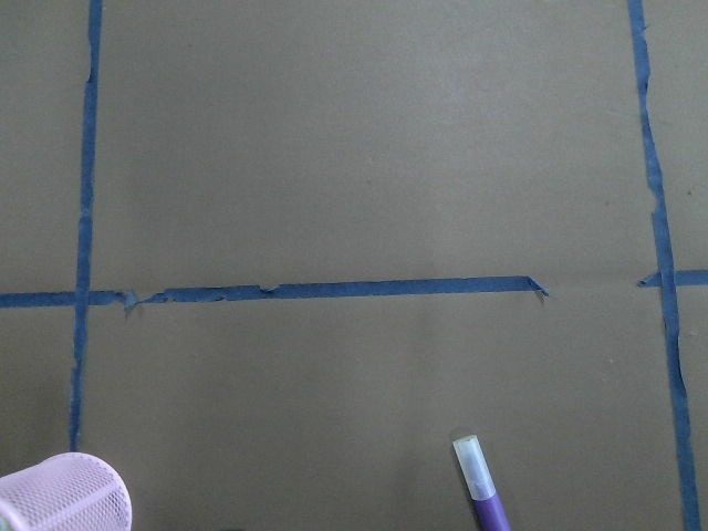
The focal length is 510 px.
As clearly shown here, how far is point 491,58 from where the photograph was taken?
0.367 meters

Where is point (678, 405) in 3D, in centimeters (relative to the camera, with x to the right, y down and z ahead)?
(20.6, 9.0, 32.5)

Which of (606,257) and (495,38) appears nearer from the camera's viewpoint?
(606,257)

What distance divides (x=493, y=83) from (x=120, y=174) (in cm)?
27.6

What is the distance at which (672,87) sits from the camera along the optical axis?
35.6 cm

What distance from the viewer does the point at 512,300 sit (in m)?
0.341

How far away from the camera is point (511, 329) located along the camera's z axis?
1.109 feet

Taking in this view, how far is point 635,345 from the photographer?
33.2cm

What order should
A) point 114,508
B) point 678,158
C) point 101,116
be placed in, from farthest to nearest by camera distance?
point 101,116
point 678,158
point 114,508

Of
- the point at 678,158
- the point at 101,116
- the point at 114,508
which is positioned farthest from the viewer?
the point at 101,116

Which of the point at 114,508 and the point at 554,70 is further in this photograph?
the point at 554,70

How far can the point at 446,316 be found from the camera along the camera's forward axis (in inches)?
13.45

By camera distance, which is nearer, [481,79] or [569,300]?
[569,300]

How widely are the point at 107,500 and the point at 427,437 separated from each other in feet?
0.664

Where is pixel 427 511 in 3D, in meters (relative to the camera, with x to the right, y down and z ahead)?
(0.046, 0.157, 0.323)

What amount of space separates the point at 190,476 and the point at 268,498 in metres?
0.053

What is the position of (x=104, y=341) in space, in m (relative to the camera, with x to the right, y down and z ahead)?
(-0.173, 0.053, 0.352)

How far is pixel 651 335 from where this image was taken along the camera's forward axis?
0.332 meters

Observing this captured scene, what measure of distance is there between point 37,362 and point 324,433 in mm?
205

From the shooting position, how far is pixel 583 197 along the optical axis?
0.348m

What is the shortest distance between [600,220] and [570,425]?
5.38 inches

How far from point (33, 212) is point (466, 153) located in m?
0.313

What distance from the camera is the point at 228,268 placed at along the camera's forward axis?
355 mm
